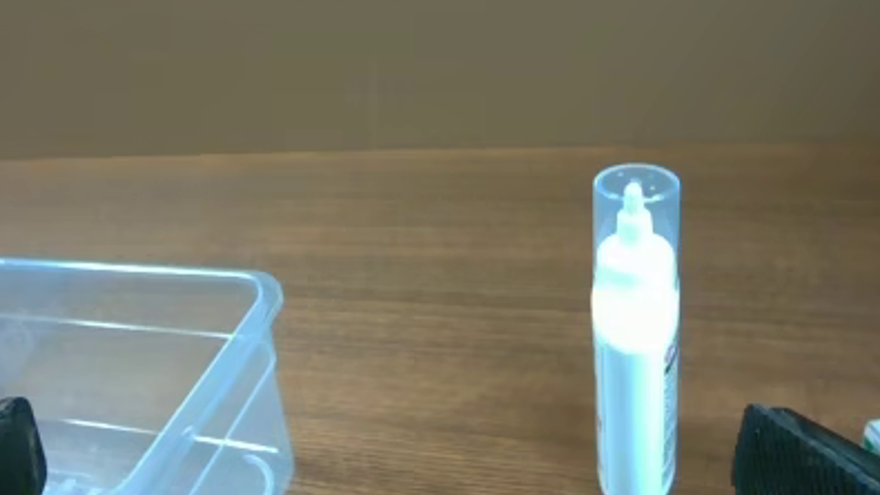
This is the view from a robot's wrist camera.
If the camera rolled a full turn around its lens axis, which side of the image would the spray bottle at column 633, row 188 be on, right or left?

right

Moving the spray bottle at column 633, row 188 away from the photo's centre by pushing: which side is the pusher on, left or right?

left

